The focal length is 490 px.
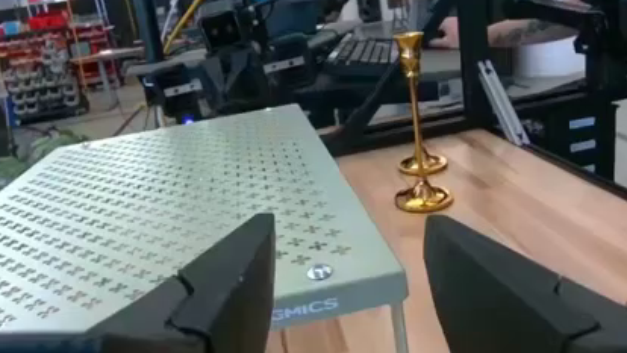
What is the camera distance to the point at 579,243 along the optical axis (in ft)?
1.66

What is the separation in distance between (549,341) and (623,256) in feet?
1.62

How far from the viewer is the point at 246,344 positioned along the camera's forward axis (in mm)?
79

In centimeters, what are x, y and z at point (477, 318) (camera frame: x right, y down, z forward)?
(2.7, 2.3, 8.2)

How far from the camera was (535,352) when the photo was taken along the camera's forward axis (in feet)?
0.22

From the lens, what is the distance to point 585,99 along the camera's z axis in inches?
32.64

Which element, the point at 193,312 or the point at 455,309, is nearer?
the point at 193,312

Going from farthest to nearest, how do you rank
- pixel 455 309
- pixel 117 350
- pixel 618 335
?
pixel 455 309
pixel 618 335
pixel 117 350

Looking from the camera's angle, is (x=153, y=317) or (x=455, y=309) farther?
(x=455, y=309)

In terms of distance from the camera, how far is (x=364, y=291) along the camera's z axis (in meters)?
0.19

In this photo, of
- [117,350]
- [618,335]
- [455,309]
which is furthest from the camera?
[455,309]

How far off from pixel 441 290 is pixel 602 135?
3.002 ft

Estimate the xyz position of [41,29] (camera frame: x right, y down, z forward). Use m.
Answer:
(-2.132, -1.152, 3.737)

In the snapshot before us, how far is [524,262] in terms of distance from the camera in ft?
0.27

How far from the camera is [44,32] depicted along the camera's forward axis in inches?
147.22

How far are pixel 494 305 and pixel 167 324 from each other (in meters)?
0.05

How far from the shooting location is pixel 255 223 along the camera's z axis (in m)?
0.10

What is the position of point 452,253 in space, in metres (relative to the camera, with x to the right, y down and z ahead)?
(0.026, 0.014, 0.092)

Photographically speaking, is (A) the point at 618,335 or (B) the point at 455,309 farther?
(B) the point at 455,309

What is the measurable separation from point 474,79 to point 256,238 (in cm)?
77.7

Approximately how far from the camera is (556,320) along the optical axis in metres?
0.06

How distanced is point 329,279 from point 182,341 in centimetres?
13.7
